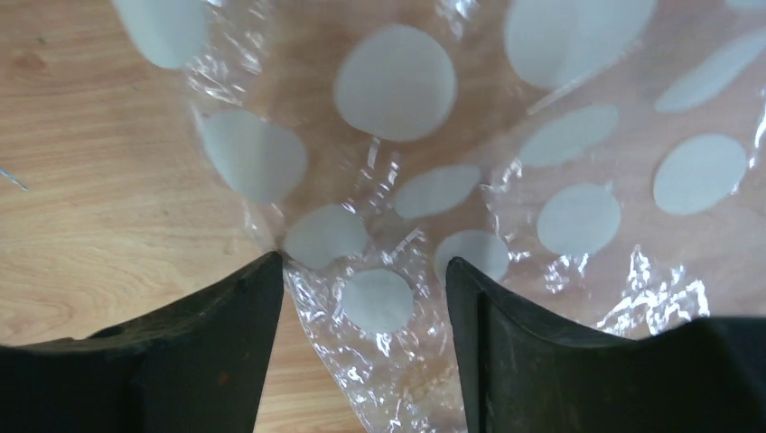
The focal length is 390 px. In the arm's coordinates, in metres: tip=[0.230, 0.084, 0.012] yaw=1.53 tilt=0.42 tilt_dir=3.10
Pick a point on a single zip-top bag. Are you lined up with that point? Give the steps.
Single zip-top bag: at (398, 81)
Going straight down, the gripper lands at: (363, 261)
Error right in the image ≈ 0.012 m
Error up in the image ≈ 0.066 m
Image right, in the arm's axes = (cos(yaw), sin(yaw)) = (cos(1.53), sin(1.53)) = (0.041, 0.999)
Image up, in the arm's axes = (-sin(yaw), cos(yaw)) = (-0.999, 0.041)
Move = error right * image right + error up * image up = 0.012 * (0.041, 0.999) + 0.066 * (-0.999, 0.041) = (-0.065, 0.015) m
Target = tip + move = (0.230, 0.084) + (-0.065, 0.015) = (0.165, 0.099) m
Length of the move = sqrt((-0.065)^2 + 0.015^2) = 0.067 m
Lined up (within 0.02 m)? 0.067 >= 0.02, so no
